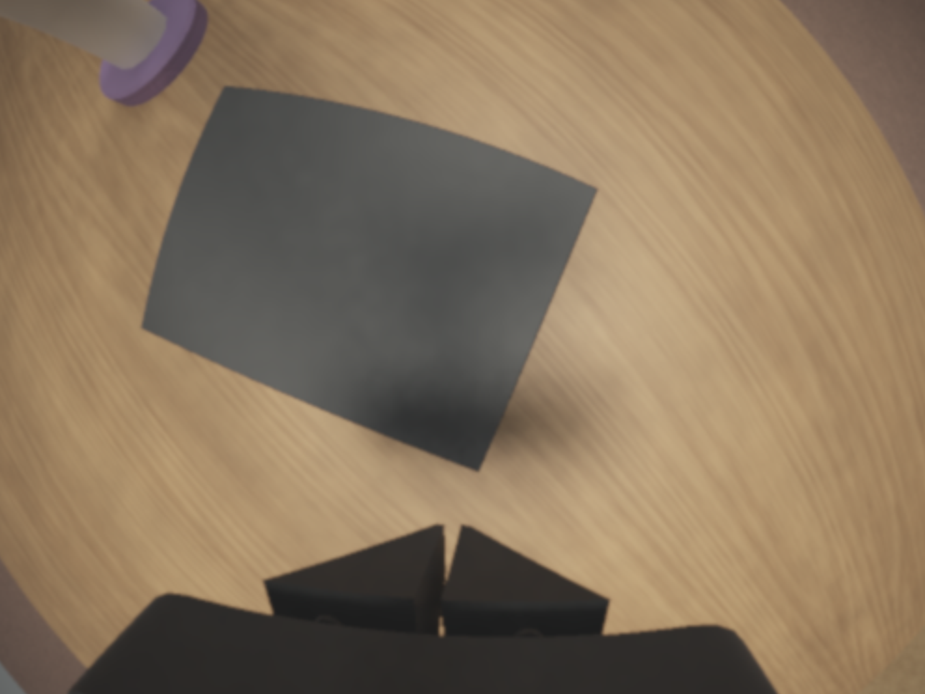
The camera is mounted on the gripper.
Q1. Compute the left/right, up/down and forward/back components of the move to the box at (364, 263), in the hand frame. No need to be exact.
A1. 37 mm to the left, 86 mm up and 52 mm forward

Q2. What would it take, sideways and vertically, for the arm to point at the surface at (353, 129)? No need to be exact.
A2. 43 mm to the left and 144 mm up

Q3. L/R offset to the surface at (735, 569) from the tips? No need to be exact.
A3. 174 mm to the right

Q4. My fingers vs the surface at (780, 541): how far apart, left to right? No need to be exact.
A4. 209 mm to the right

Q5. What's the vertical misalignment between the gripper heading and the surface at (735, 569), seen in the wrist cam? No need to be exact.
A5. 93 mm down

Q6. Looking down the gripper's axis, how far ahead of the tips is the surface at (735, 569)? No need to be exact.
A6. Approximately 99 mm

